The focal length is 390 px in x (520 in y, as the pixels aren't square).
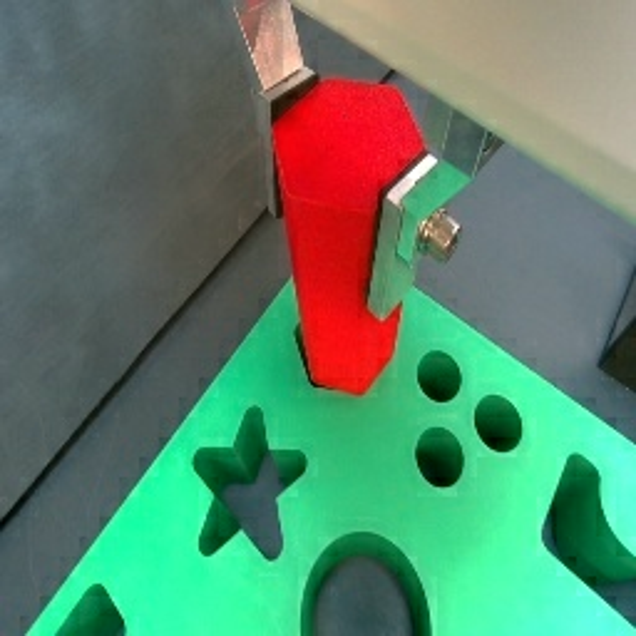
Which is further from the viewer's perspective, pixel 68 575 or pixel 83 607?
pixel 68 575

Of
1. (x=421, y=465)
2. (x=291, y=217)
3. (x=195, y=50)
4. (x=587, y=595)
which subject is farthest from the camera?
(x=195, y=50)

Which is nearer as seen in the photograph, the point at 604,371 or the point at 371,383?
the point at 371,383

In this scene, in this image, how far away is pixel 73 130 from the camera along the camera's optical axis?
24.5 centimetres

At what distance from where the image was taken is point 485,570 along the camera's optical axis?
6.24 inches

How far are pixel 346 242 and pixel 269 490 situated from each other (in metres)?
0.145

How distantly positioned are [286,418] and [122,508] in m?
0.084

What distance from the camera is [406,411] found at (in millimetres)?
190

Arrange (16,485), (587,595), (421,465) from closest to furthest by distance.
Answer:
1. (587,595)
2. (421,465)
3. (16,485)

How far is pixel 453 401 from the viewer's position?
19.0 centimetres

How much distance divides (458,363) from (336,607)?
0.367ft

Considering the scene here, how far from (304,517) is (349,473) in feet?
0.083

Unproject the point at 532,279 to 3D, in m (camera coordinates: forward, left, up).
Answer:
(0.273, -0.157, 0.022)

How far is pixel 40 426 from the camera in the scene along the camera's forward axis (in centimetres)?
23.9

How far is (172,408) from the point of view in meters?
0.259

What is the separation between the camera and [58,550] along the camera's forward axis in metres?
0.228

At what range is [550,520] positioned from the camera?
207mm

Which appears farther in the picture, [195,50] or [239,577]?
[195,50]

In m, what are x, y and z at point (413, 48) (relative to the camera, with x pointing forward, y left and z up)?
(0.072, -0.019, 0.038)

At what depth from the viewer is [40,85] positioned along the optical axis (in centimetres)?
23.6

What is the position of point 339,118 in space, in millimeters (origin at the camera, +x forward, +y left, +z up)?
(129, -10, 51)

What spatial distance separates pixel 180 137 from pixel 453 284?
0.693 feet

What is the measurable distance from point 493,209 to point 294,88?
0.741ft
